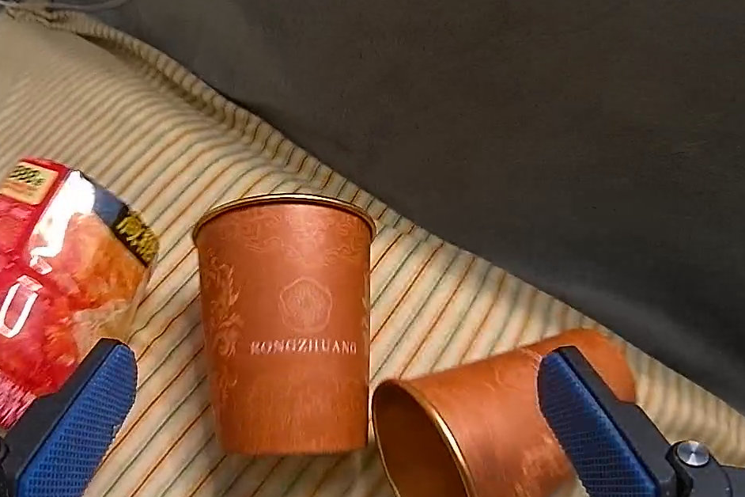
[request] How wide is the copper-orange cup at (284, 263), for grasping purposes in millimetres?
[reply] 56 mm
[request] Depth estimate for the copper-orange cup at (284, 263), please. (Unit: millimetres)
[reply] 155 mm
